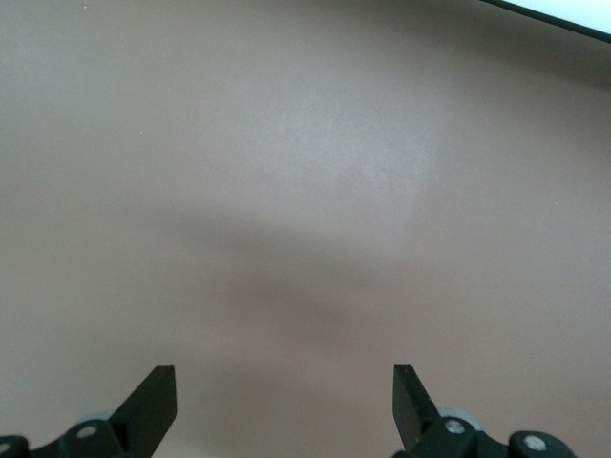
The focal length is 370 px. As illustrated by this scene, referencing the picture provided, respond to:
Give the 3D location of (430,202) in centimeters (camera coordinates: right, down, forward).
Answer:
(16.4, -4.1, 50.0)

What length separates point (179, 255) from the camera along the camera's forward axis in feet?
1.689

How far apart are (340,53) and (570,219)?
382mm

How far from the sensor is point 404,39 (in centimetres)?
47.2

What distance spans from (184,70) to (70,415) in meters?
0.529

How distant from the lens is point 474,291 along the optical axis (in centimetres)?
51.4

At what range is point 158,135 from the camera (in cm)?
49.4

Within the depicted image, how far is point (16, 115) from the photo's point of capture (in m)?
0.493

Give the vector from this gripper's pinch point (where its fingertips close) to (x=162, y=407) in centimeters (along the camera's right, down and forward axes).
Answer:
(-4.4, 0.3, -2.7)

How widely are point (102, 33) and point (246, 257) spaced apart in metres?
0.347

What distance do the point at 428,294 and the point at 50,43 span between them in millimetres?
607

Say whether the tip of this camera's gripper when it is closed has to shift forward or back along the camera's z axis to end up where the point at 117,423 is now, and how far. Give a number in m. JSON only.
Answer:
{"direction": "back", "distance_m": 0.050}

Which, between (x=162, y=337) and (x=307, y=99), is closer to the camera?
(x=307, y=99)

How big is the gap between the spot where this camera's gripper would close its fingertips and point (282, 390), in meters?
0.411

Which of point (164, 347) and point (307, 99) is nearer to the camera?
point (307, 99)

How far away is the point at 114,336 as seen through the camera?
0.532m

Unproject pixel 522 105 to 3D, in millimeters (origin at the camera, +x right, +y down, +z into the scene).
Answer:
(280, -167, 480)

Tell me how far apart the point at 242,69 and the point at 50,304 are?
429mm

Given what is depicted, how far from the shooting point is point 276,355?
1.742 feet

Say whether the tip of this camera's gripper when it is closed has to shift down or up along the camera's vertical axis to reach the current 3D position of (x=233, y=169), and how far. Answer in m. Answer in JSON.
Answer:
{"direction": "up", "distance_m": 0.148}

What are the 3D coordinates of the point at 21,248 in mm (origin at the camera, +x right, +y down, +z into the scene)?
(-405, 22, 517)

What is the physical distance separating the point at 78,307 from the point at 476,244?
569mm

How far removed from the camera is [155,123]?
49.2cm

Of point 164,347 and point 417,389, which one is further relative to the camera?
point 164,347

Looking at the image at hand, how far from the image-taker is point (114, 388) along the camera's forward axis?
0.542m

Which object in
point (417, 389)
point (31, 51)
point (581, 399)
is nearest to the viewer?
point (417, 389)

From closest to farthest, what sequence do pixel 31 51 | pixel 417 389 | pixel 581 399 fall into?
pixel 417 389 < pixel 31 51 < pixel 581 399
